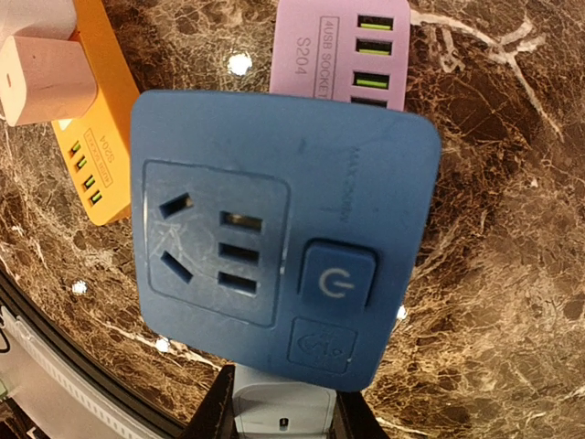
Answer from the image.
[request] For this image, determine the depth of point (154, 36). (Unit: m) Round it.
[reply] Approximately 0.15 m.
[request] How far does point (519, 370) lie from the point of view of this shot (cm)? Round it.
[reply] Depth: 13 cm.
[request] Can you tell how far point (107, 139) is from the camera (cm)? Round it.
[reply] I'd estimate 14 cm.
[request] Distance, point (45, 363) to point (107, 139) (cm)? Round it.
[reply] Looks like 36 cm.
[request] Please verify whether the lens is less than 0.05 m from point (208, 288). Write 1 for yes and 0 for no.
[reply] 0
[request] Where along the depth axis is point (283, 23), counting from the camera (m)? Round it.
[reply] Its depth is about 0.10 m.
